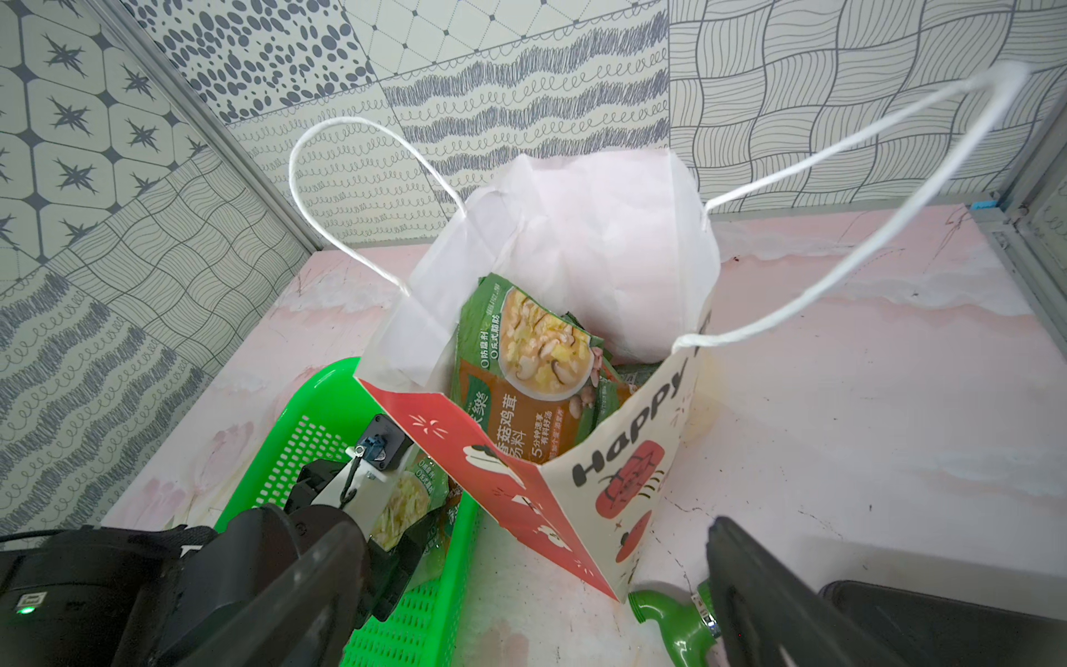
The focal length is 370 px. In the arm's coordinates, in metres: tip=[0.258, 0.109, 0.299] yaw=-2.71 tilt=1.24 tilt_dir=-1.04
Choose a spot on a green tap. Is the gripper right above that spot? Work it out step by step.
Green tap: pixel (691, 633)
Spot straight below the gripper: (627, 653)
Gap right in the picture ≈ 0.049 m
Gap up in the picture ≈ 0.008 m
Picture right, in the arm's axes = (cos(yaw), sin(yaw)) = (cos(-2.71), sin(-2.71)) = (-0.908, -0.418)
Picture up, in the arm's axes = (-sin(yaw), cos(yaw)) = (0.418, -0.908)
Move = gap right × picture right + gap up × picture up = 0.049 × (-0.908, -0.418) + 0.008 × (0.418, -0.908) = (-0.041, -0.028) m
Goal = tip + move = (0.258, 0.109) + (-0.041, -0.028) = (0.217, 0.081) m
Distance to move = √((-0.041)² + (-0.028)²) = 0.050 m
Lined up (within 0.02 m)? 0.050 ≥ 0.02, so no
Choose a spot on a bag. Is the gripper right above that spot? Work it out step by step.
Bag: pixel (591, 228)
Spot straight below the gripper: (627, 653)
Gap right in the picture ≈ 0.027 m (as if seen from straight overhead; perspective puts the point's pixel left of the landing spot)
Gap up in the picture ≈ 0.226 m
Picture right, in the arm's axes = (cos(yaw), sin(yaw)) = (cos(-2.71), sin(-2.71)) = (-0.908, -0.418)
Picture up, in the arm's axes = (-sin(yaw), cos(yaw)) = (0.418, -0.908)
Move = gap right × picture right + gap up × picture up = 0.027 × (-0.908, -0.418) + 0.226 × (0.418, -0.908) = (0.070, -0.216) m
Goal = tip + move = (0.258, 0.109) + (0.070, -0.216) = (0.328, -0.107) m
Distance to move = √(0.070² + (-0.216)²) = 0.227 m
Lined up (within 0.02 m)? 0.227 ≥ 0.02, so no
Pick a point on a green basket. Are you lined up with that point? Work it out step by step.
Green basket: pixel (324, 420)
Spot straight below the gripper: (627, 653)
Gap right in the picture ≈ -0.321 m
Gap up in the picture ≈ 0.200 m
Picture right, in the arm's axes = (cos(yaw), sin(yaw)) = (cos(-2.71), sin(-2.71)) = (-0.908, -0.418)
Picture up, in the arm's axes = (-sin(yaw), cos(yaw)) = (0.418, -0.908)
Move = gap right × picture right + gap up × picture up = -0.321 × (-0.908, -0.418) + 0.200 × (0.418, -0.908) = (0.375, -0.047) m
Goal = tip + move = (0.258, 0.109) + (0.375, -0.047) = (0.633, 0.062) m
Distance to move = √(0.375² + (-0.047)²) = 0.378 m
Lined up (within 0.02 m)? 0.378 ≥ 0.02, so no
